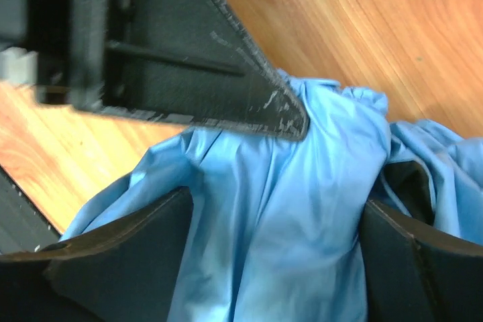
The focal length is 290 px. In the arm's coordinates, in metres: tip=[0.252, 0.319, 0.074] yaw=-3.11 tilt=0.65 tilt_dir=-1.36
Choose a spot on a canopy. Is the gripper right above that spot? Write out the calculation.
Canopy: at (288, 201)
Spot straight below the gripper: (255, 194)
Gap right in the image: about 0.019 m
Gap up in the image: about 0.005 m, after correcting for the viewing angle (in raw pixels, the point is below the landing spot)
Image right, in the arm's axes = (cos(yaw), sin(yaw)) = (cos(-3.11), sin(-3.11)) = (-1.000, -0.032)
Image up, in the arm's axes = (-sin(yaw), cos(yaw)) = (0.032, -1.000)
Move = gap right * image right + gap up * image up = 0.019 * (-1.000, -0.032) + 0.005 * (0.032, -1.000) = (-0.019, -0.006) m
Target = tip + move = (0.252, 0.319) + (-0.019, -0.006) = (0.233, 0.313) m
Distance to move = sqrt((-0.019)^2 + (-0.006)^2) = 0.01992 m
Lined up (within 0.02 m)? 0.01992 < 0.02, so yes
